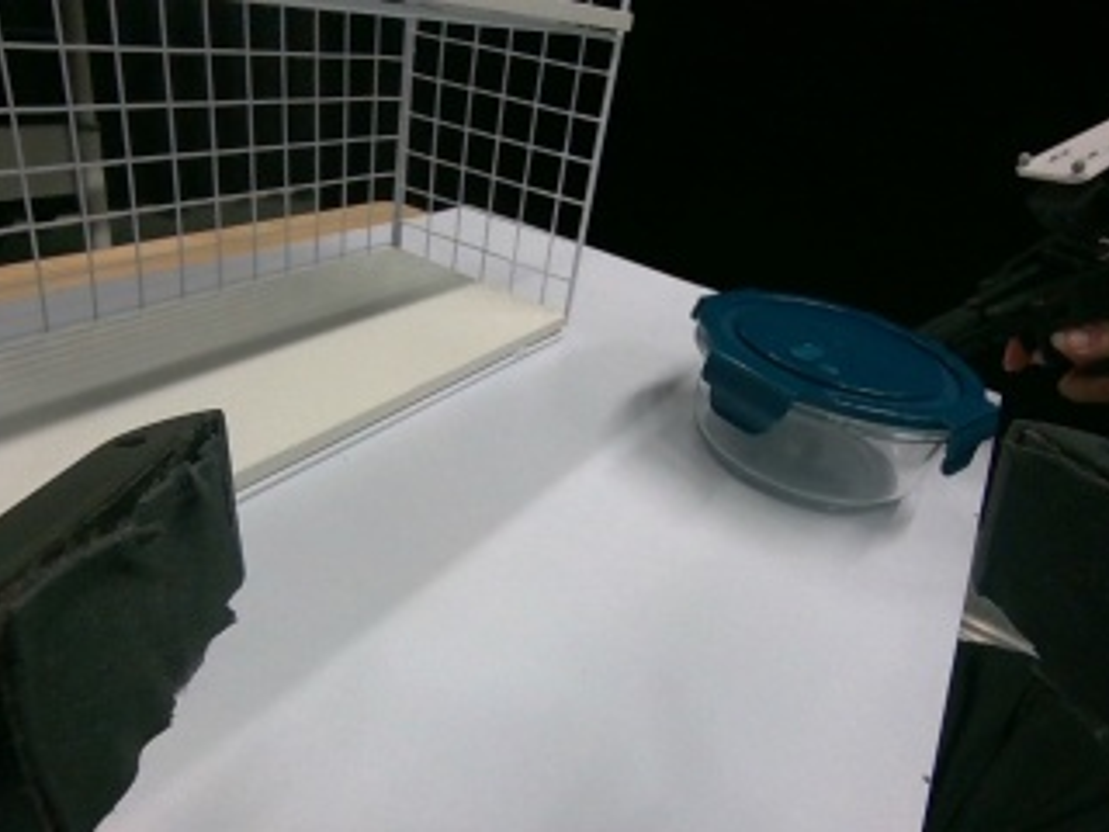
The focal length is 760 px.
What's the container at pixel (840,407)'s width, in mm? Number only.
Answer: 136
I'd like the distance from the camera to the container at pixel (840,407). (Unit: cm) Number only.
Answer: 33.1
